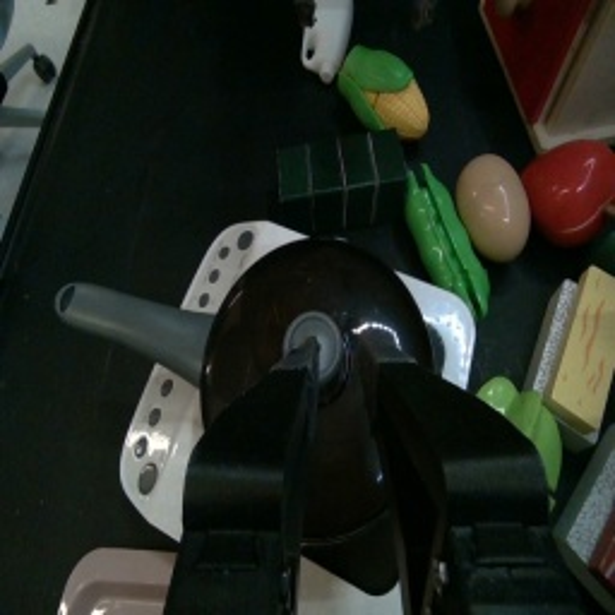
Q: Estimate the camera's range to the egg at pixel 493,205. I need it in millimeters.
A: ~247 mm
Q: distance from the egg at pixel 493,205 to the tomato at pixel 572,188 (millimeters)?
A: ~49 mm
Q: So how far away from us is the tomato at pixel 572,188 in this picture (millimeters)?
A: ~241 mm
